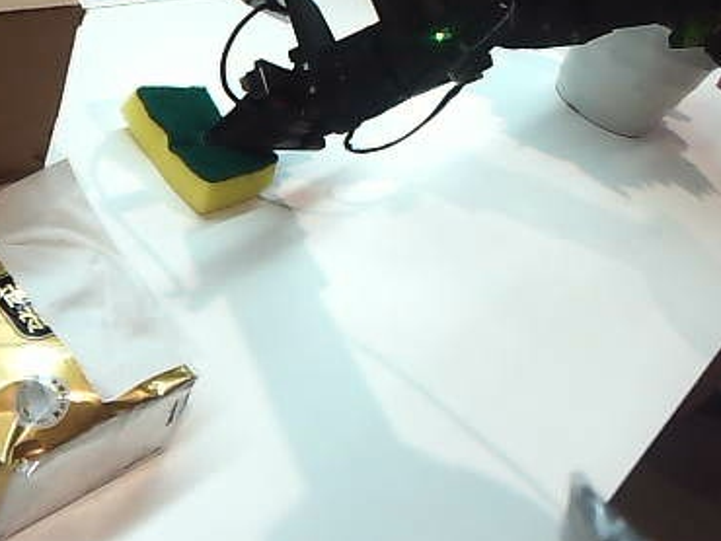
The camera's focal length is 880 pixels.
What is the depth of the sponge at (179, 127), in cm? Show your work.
Real size ≈ 11.3 cm
Opposite edges: (139, 88), (250, 198)
Size in pixels = √((250 - 139)² + (198 - 88)²) = 156 px
Depth = focal length × real size / size in pixels = 880 × 11.3 / 156 = 63.7 cm
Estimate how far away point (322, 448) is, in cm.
48.5
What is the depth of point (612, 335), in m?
0.673
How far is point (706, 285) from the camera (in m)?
0.788
